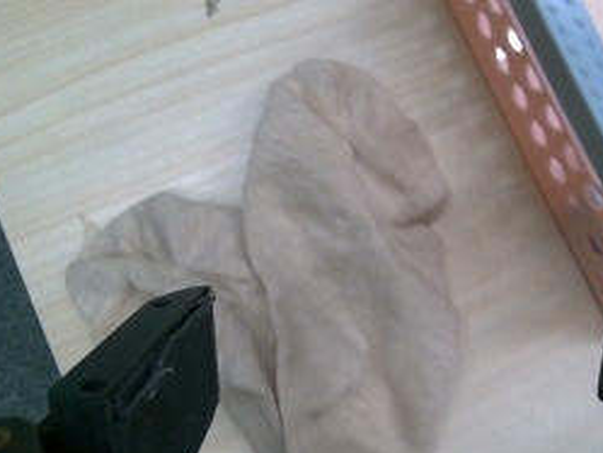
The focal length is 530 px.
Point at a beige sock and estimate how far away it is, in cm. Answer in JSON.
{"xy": [345, 187], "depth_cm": 21.3}
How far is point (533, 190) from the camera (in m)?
0.215
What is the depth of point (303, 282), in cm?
20.9
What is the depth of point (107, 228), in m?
0.208
